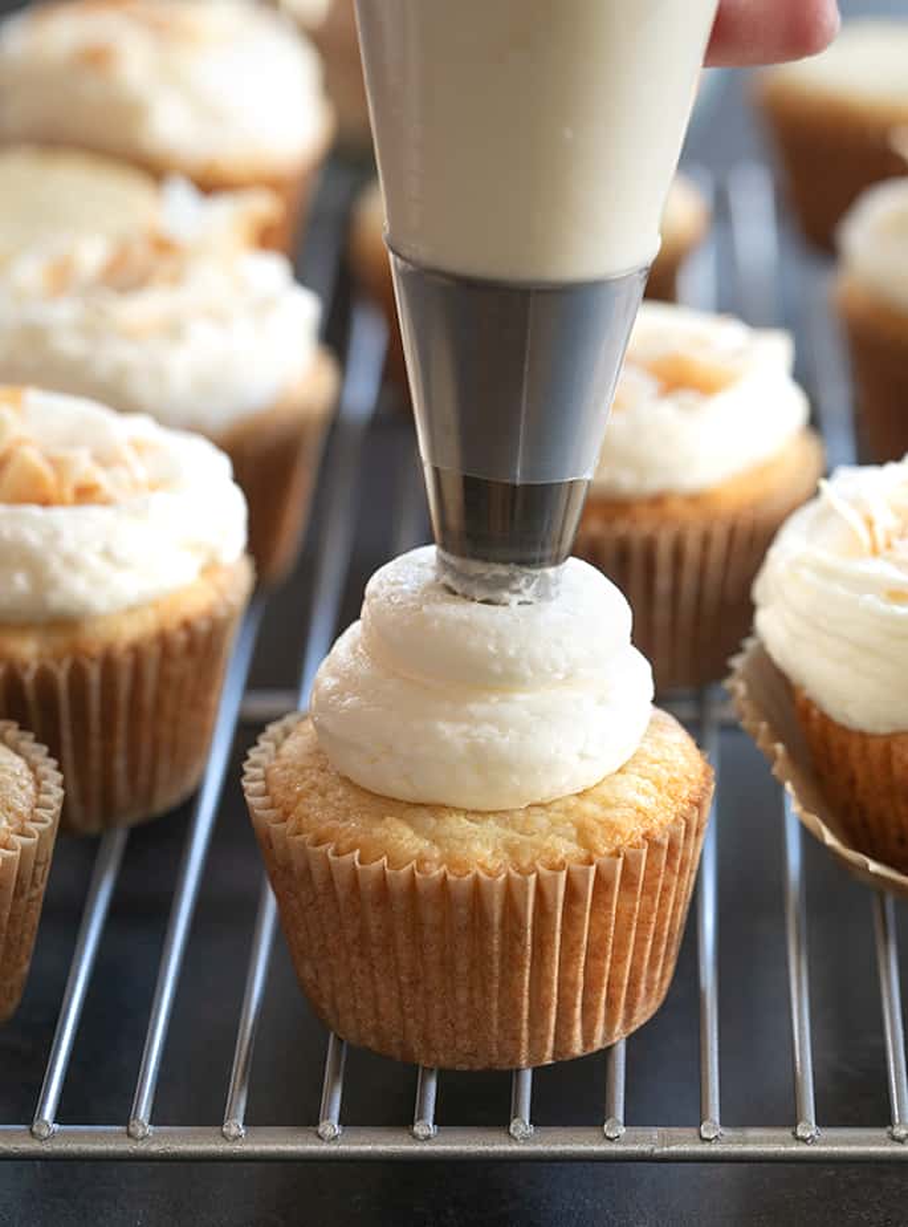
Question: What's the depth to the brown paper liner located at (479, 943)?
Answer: 42.8 centimetres.

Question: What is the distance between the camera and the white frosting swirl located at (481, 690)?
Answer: 42.6 centimetres.

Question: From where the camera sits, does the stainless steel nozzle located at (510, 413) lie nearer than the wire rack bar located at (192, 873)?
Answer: Yes.

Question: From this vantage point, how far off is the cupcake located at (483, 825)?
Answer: 42.6 centimetres.

